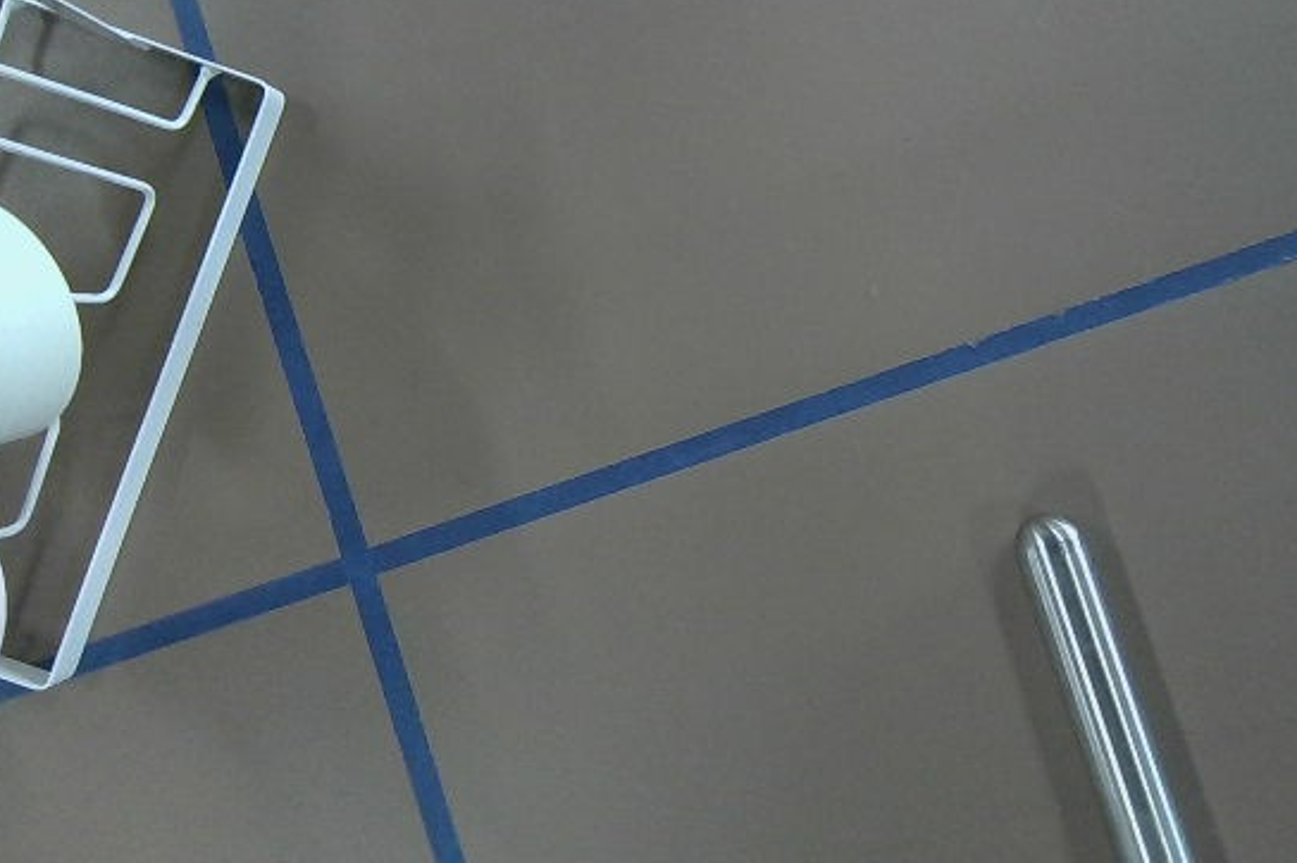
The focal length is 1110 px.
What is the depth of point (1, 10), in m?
0.404
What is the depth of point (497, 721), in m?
0.392
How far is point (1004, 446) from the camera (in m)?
0.397
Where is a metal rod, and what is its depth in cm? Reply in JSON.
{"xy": [1050, 547], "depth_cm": 38.1}
